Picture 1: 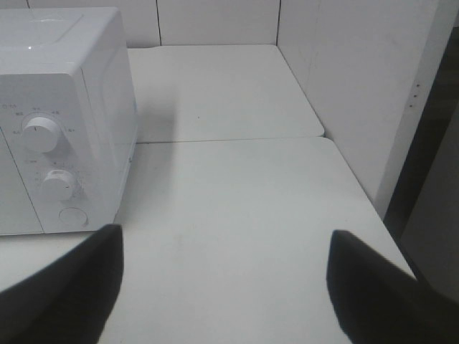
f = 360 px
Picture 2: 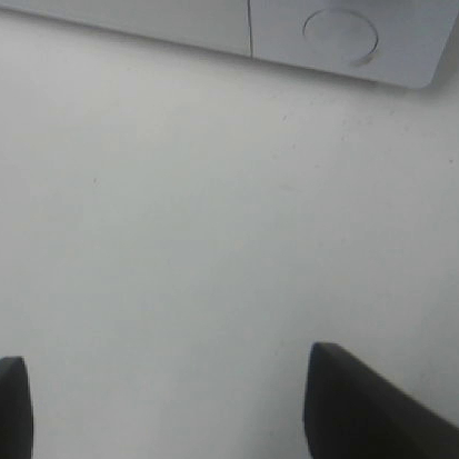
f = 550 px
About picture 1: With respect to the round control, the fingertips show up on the right side of the frame.
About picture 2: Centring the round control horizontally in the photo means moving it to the left.
